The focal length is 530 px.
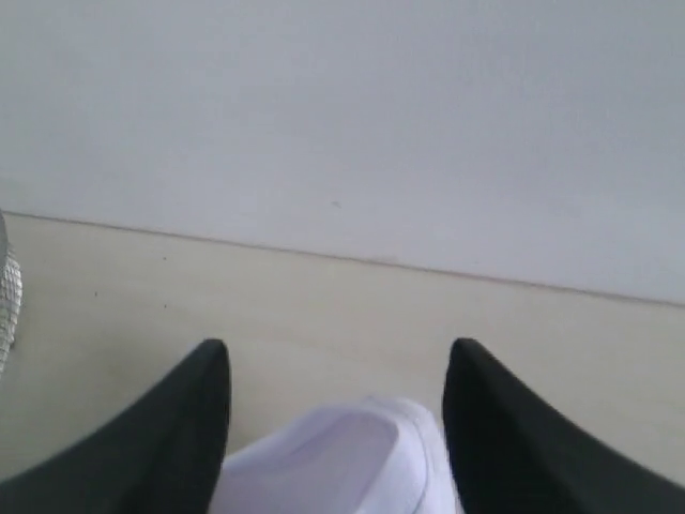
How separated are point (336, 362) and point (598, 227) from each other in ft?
0.530

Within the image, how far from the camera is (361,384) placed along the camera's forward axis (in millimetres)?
305

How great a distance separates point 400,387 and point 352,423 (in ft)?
0.109

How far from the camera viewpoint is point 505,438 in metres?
0.081

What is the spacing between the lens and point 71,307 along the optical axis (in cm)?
40.0

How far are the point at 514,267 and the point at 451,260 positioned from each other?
1.37 inches

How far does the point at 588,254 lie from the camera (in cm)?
27.0

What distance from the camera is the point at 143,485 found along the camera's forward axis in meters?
0.066

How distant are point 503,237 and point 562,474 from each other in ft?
0.738

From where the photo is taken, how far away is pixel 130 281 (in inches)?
15.56

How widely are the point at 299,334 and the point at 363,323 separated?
0.042m

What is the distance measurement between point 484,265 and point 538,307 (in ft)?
0.122

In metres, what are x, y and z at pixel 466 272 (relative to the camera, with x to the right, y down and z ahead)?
(0.073, 0.023, 0.310)

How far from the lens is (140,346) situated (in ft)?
1.196

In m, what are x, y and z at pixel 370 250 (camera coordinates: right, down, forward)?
(0.019, 0.010, 0.326)

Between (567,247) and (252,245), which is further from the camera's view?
(252,245)

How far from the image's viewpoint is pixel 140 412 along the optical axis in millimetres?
83

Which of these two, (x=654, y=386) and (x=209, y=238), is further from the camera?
(x=209, y=238)

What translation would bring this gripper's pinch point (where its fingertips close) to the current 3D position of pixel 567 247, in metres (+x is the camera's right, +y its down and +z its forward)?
(0.117, -0.025, 0.152)

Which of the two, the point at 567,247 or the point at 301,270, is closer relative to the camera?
the point at 567,247

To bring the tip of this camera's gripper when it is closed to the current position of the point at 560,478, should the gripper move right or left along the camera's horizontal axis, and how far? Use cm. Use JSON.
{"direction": "right", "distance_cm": 2.8}

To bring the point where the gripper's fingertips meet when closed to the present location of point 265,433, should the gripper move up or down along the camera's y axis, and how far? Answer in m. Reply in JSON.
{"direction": "down", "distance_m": 0.084}

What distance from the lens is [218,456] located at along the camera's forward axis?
0.343 ft

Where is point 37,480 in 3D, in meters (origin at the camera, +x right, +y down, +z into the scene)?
(-0.037, 0.030, 0.064)

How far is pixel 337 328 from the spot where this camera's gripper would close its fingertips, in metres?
0.207
